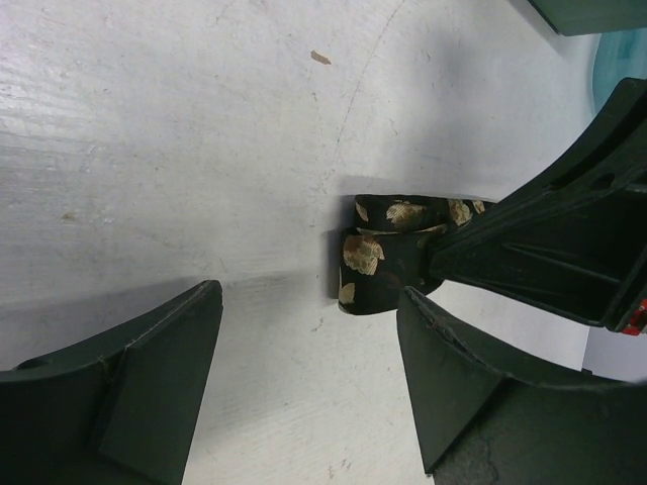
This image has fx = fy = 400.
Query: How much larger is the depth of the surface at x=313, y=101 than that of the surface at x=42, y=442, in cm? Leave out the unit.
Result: 12.4
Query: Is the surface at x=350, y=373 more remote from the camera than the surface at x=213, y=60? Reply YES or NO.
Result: YES
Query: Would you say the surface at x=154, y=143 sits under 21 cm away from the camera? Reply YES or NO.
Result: YES
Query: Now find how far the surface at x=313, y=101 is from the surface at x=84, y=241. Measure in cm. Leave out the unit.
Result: 11.2
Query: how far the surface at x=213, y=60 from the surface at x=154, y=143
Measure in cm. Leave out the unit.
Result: 3.9
